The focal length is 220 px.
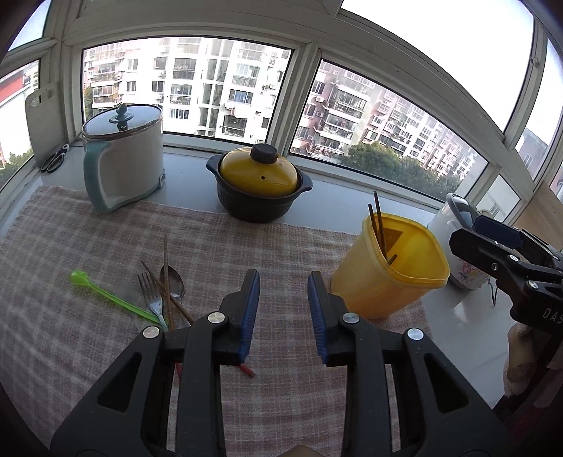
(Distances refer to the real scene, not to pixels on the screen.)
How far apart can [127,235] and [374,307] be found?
0.399 m

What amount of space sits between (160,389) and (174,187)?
43.0cm

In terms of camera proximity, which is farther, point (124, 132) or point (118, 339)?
point (124, 132)

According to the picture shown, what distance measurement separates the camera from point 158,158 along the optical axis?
0.354m

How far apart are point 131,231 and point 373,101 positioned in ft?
2.064

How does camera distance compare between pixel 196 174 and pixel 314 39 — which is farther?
pixel 196 174

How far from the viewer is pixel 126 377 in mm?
42

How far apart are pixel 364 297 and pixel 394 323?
0.446ft

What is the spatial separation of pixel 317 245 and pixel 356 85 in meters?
0.415

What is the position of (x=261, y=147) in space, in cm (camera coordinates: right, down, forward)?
(-3.6, -13.0, 36.2)

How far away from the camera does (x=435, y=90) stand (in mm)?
377

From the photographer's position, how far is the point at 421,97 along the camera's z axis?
41.6 centimetres

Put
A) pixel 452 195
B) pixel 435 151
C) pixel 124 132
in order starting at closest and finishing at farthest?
pixel 124 132
pixel 452 195
pixel 435 151

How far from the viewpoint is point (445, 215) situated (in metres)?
0.438

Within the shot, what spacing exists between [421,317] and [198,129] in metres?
0.697

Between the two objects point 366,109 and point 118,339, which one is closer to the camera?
point 118,339

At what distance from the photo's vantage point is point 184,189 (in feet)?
1.362

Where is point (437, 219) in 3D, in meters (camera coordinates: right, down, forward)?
(0.423, -0.007, 0.481)

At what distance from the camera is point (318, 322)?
0.080 m

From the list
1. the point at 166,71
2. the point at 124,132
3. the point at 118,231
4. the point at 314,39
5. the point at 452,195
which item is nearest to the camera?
the point at 124,132

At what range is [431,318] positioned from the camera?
33.7 centimetres

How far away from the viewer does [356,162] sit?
626 millimetres

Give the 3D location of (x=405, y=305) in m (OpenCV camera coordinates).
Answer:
(0.183, 0.125, 0.269)
